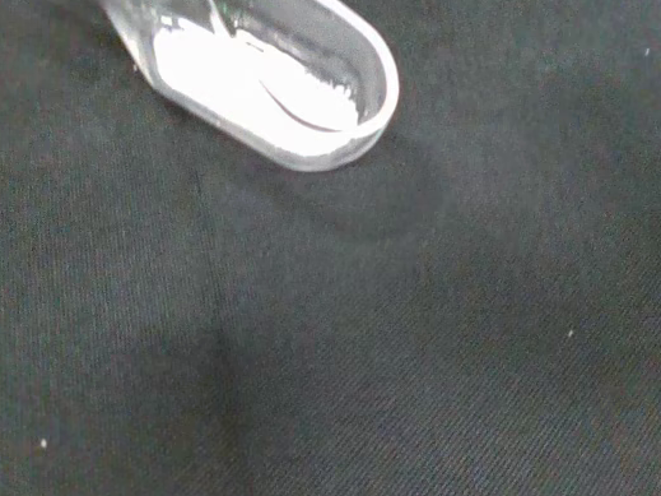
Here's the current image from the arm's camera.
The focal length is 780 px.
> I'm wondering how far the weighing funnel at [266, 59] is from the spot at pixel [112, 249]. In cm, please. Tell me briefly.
roughly 5.2 centimeters
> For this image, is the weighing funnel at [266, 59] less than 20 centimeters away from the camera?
Yes
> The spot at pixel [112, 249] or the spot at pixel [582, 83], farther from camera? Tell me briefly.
The spot at pixel [582, 83] is more distant.
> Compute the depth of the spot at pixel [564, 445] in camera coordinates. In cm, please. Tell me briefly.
Estimated at 14.1 centimeters.
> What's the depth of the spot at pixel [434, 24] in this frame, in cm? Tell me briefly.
20.2 centimeters from the camera.
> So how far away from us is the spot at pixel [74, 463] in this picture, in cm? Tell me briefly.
Around 12.7 centimeters.
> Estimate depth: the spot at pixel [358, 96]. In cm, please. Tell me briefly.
Roughly 16.5 centimeters.
